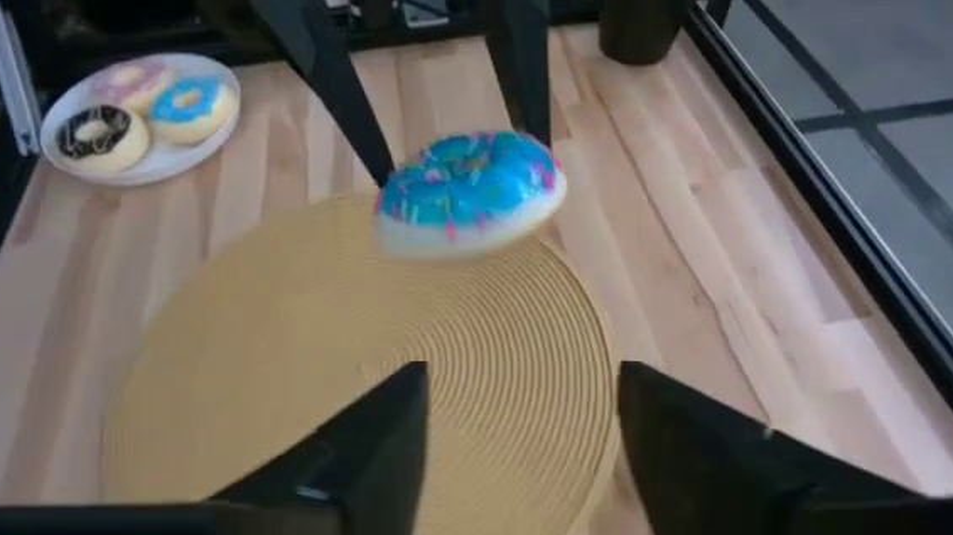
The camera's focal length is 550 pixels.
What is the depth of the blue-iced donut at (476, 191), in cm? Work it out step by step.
Real span ~ 4.4 cm
Opposite edges: (377, 203), (566, 186)
Apparent span = sqrt((566 - 377)**2 + (203 - 186)**2) = 190 px
Distance from the camera = focal length * real span / apparent span = 550 * 4.4 / 190 = 12.7 cm
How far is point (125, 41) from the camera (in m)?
0.63
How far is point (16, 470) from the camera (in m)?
0.37
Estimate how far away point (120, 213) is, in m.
0.51
